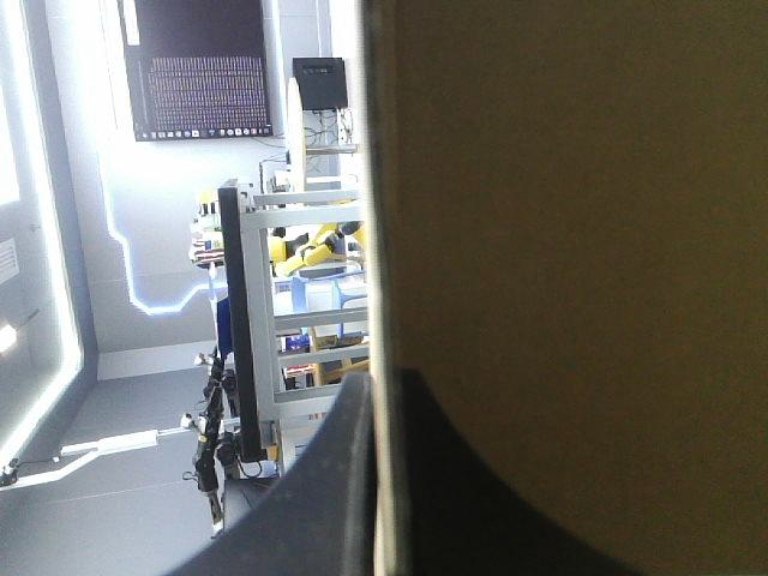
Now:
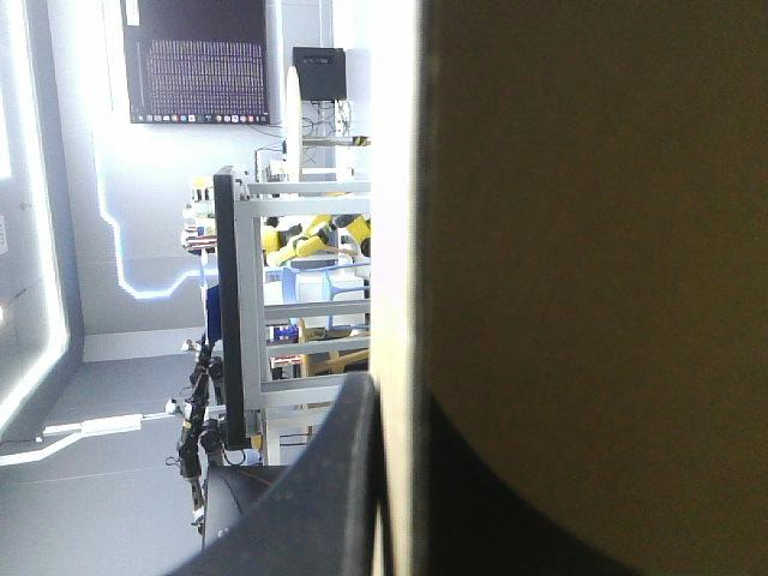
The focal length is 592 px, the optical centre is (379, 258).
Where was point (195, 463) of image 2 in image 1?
[212, 477]
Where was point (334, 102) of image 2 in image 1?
[335, 111]
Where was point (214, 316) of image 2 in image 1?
[224, 328]
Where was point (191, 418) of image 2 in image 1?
[206, 431]
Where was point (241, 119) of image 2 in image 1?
[244, 132]
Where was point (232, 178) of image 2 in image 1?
[237, 190]
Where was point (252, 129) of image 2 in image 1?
[255, 141]
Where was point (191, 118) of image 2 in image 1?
[195, 133]
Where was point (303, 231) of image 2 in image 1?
[310, 240]
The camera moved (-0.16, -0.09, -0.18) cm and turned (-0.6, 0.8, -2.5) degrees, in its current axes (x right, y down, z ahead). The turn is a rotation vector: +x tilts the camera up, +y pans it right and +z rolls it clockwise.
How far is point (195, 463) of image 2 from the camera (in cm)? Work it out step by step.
In image 1: (212, 477)
Lens distortion: small
Corrected for the turn = (212, 477) rotated by (0.6, -0.8, 2.5) degrees = (194, 463)
Disparity in x = 194 - 195 = -1 px, too small to triangulate
Estimated depth ≈ 210.2 cm
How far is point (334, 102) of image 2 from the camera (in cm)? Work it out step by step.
In image 1: (335, 111)
Lens distortion: small
Corrected for the turn = (335, 111) rotated by (0.6, -0.8, 2.5) degrees = (333, 102)
Disparity in x = 333 - 334 = -1 px, too small to triangulate
Estimated depth ≈ 645.9 cm
